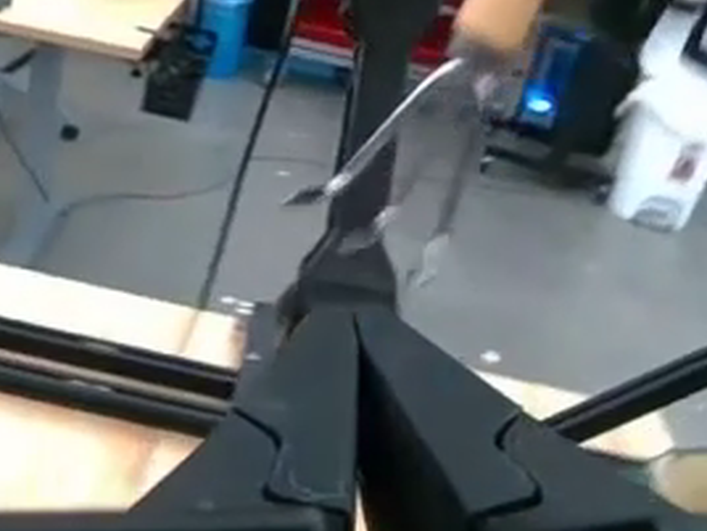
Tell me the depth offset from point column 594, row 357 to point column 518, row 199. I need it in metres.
1.11 m
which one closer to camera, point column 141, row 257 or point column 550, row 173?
Point column 141, row 257
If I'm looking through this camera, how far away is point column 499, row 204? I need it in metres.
3.79 m
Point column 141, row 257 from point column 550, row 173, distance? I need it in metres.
2.31 m
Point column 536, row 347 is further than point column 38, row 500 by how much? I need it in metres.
2.18 m
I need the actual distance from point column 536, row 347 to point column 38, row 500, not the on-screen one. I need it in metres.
2.32 m
